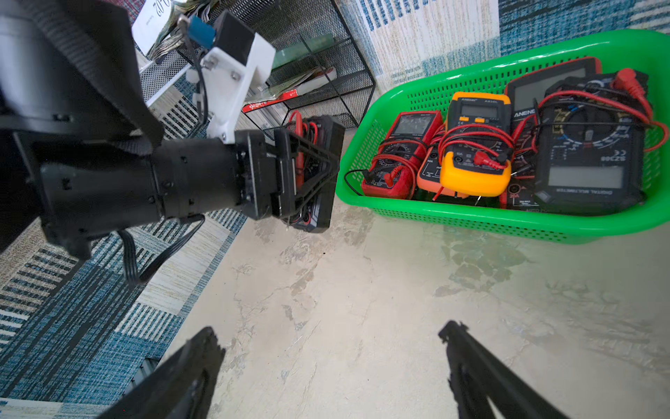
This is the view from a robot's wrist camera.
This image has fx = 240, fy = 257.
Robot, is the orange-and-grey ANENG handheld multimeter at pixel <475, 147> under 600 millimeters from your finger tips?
Yes
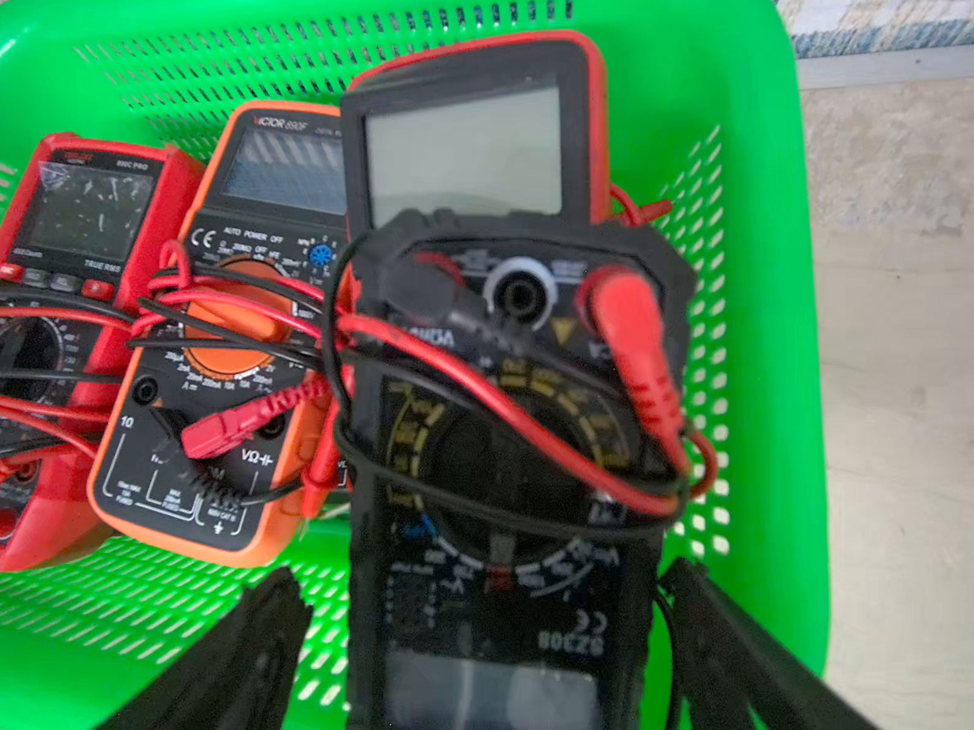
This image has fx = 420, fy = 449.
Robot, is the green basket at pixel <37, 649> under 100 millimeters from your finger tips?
No
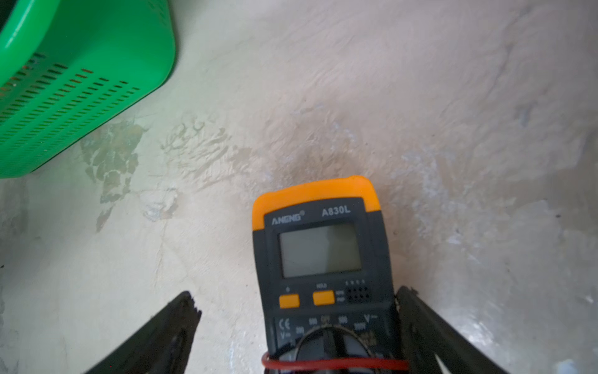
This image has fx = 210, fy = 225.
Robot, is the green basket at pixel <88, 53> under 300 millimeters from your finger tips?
Yes
